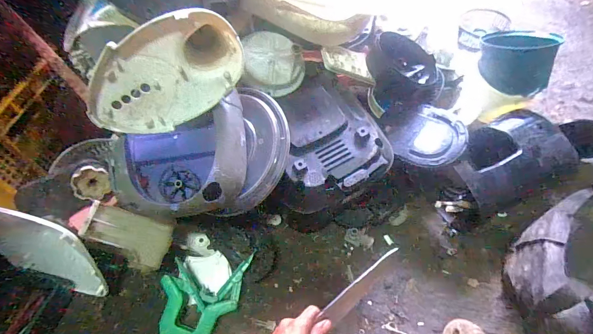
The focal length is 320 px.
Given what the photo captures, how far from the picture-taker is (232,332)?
24.69 inches

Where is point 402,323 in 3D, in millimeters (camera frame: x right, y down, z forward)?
(210, 312, 646)

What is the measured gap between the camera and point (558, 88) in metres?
0.96

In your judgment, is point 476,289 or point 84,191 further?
point 476,289

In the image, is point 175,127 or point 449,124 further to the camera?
point 449,124

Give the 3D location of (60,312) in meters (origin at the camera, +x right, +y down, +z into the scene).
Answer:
(-0.481, 0.296, 0.623)

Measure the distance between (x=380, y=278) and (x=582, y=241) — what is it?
1.132ft

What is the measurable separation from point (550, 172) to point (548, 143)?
62mm

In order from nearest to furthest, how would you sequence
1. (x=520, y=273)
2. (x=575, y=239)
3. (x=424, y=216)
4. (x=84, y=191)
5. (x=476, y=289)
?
(x=575, y=239) < (x=84, y=191) < (x=520, y=273) < (x=476, y=289) < (x=424, y=216)

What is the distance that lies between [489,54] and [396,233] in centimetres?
50.8

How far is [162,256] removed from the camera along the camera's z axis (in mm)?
613

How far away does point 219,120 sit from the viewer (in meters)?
0.54

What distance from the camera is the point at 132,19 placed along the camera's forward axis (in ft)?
1.86

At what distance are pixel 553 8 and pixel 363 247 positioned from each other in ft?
3.76

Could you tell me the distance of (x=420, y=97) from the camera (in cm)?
76.2

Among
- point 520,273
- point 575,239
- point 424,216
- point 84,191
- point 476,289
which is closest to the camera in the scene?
point 575,239

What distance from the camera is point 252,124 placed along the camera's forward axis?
580 millimetres

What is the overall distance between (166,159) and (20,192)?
0.31 meters

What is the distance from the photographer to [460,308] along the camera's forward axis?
2.135 feet

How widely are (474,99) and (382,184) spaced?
1.070 ft

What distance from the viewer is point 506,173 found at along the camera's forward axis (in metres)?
0.68

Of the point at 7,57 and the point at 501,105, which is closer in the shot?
the point at 7,57

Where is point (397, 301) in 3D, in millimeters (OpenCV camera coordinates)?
(207, 278, 667)
